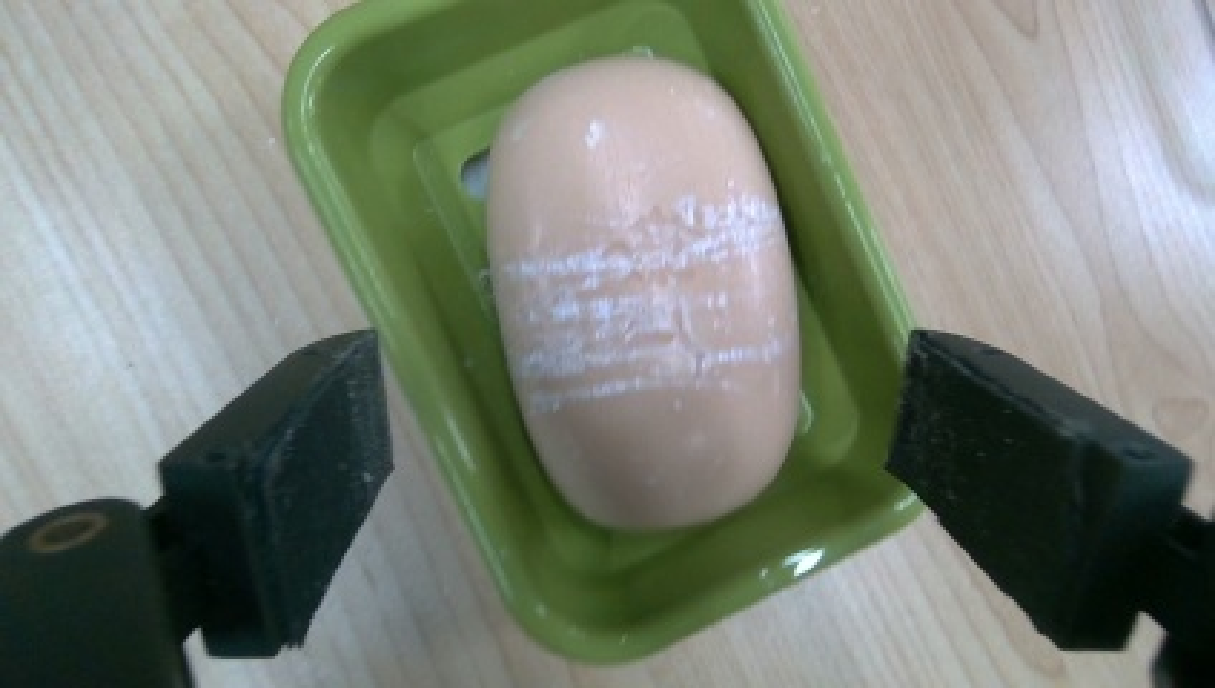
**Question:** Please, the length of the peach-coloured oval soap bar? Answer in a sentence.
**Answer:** That's around 8.9 cm.

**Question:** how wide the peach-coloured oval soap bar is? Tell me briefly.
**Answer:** Around 5.4 cm, I'd say.

